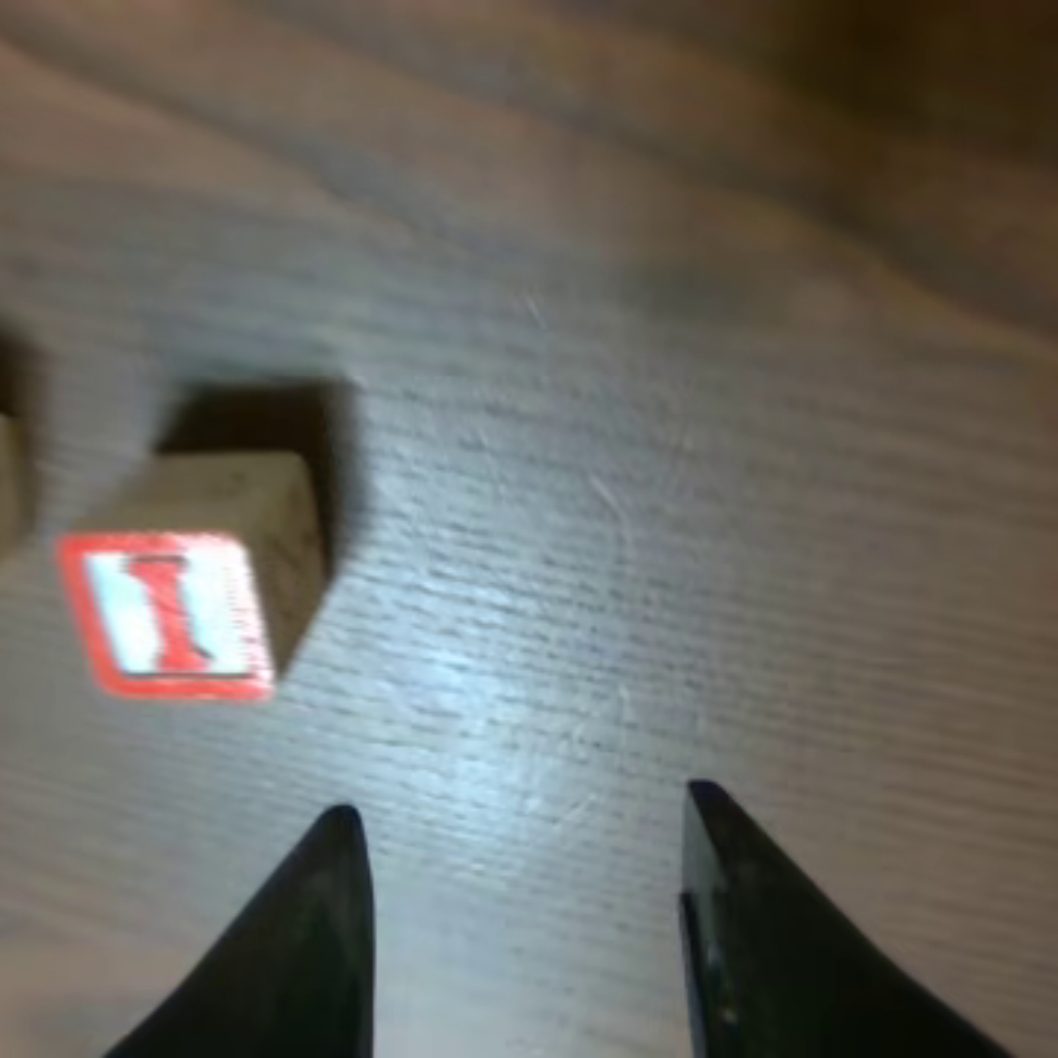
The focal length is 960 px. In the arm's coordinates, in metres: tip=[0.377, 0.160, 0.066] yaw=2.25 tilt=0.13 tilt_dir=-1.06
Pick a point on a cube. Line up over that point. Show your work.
Cube: at (195, 556)
Where the gripper would land: (556, 554)
Offset right in the picture ≈ -0.051 m
Offset up in the picture ≈ 0.010 m
Picture right, in the arm's axes = (cos(yaw), sin(yaw)) = (cos(2.25), sin(2.25)) = (-0.628, 0.778)
Picture up, in the arm's axes = (-sin(yaw), cos(yaw)) = (-0.778, -0.628)
Move = offset right * picture right + offset up * picture up = -0.051 * (-0.628, 0.778) + 0.010 * (-0.778, -0.628) = (0.024, -0.046) m
Target = tip + move = (0.377, 0.160) + (0.024, -0.046) = (0.401, 0.114) m
Distance to move = sqrt(0.024^2 + (-0.046)^2) = 0.052 m
Lined up before moving (within 0.02 m)? 0.052 >= 0.02, so no
